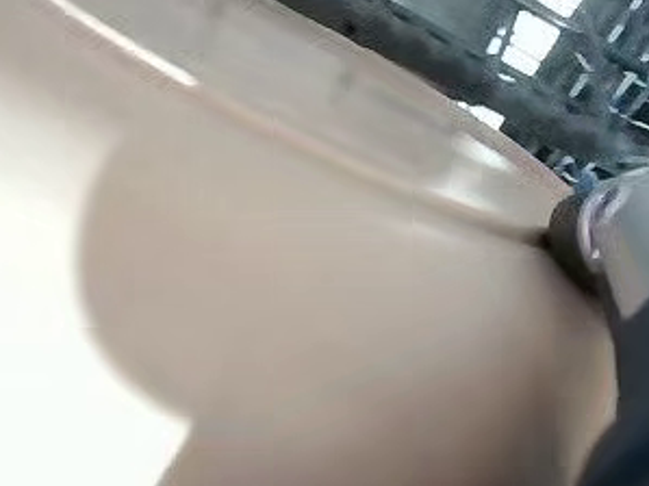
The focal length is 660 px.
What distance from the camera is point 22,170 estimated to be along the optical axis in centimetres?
7.7

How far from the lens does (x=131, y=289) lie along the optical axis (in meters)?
0.08

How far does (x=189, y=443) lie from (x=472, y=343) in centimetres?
3.8

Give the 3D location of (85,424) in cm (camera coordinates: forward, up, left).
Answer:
(7.5, -2.0, 2.6)

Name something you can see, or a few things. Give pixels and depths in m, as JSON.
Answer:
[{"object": "beige plate", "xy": [46, 207], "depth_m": 0.076}]

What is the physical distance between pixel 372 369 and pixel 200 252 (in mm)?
25

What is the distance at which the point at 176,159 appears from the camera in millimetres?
81

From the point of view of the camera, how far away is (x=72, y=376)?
0.07 m

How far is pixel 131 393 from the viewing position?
7.6cm

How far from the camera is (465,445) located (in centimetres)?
8.3

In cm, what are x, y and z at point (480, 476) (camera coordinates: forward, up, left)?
(8.2, -3.0, -2.0)

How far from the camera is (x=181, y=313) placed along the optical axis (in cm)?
7.8

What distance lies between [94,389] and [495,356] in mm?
50

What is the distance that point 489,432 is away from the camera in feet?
0.28

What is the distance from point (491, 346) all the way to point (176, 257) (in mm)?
42
